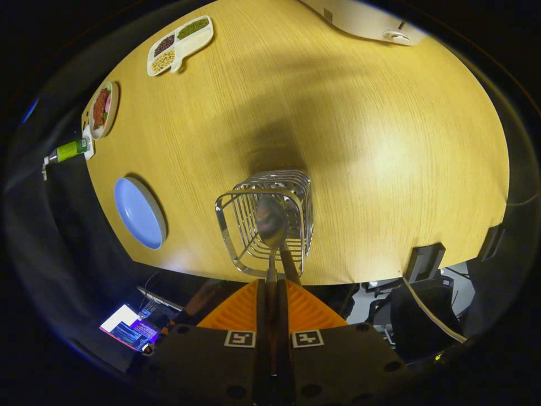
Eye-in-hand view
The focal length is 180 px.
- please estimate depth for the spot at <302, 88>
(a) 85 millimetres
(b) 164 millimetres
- b
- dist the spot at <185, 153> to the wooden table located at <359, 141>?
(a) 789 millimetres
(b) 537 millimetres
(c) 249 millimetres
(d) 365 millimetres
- c
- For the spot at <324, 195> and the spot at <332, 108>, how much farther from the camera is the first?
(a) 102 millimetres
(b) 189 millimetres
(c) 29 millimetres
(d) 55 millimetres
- d
